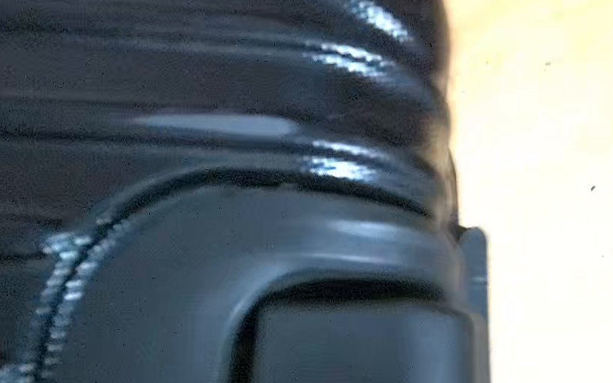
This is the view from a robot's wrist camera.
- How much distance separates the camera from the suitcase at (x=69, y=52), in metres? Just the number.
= 0.104
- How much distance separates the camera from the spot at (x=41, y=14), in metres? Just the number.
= 0.105
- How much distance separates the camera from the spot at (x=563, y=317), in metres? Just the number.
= 0.285
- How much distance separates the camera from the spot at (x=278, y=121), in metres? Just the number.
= 0.095
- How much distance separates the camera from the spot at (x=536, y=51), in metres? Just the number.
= 0.338
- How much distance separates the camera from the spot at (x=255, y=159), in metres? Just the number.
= 0.094
